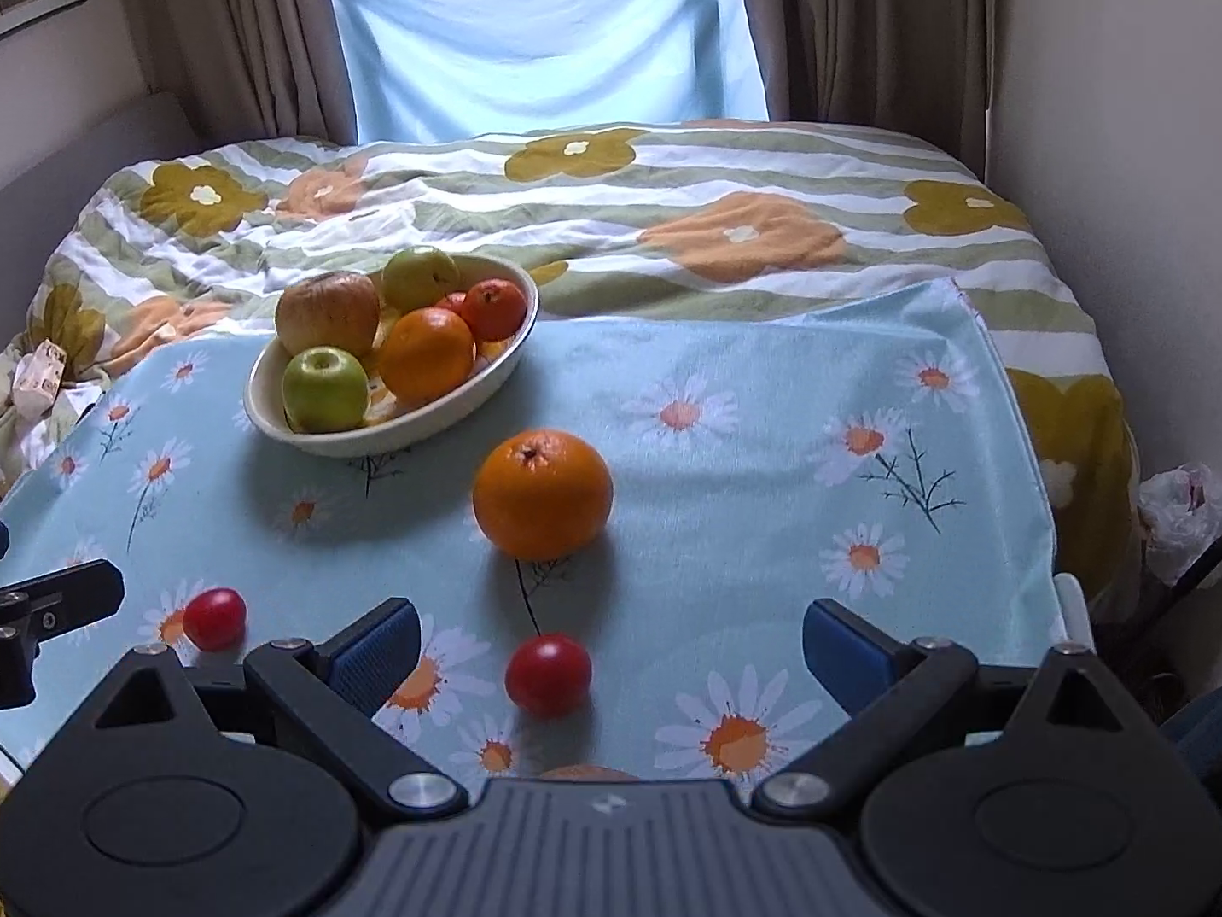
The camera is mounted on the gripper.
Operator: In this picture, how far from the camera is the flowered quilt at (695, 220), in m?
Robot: 0.901
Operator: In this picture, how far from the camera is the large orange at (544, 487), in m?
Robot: 0.262
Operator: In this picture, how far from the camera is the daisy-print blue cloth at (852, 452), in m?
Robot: 0.311
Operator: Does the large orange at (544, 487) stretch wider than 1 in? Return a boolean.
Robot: True
